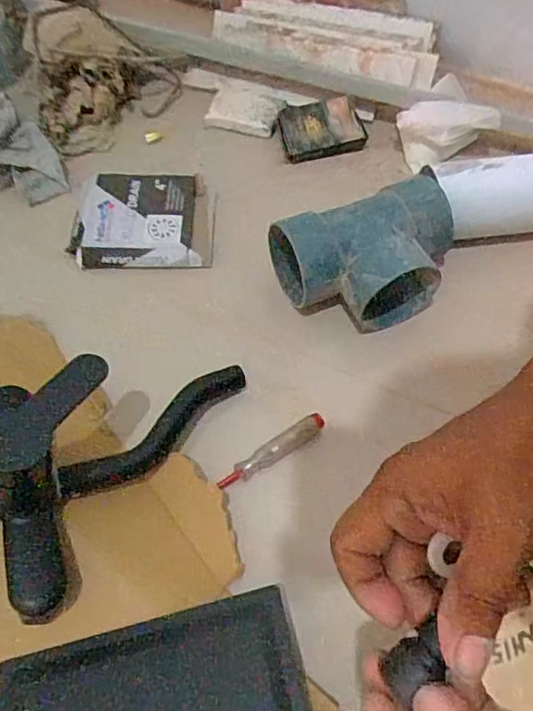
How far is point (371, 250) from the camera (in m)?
0.475
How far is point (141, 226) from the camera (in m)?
0.567
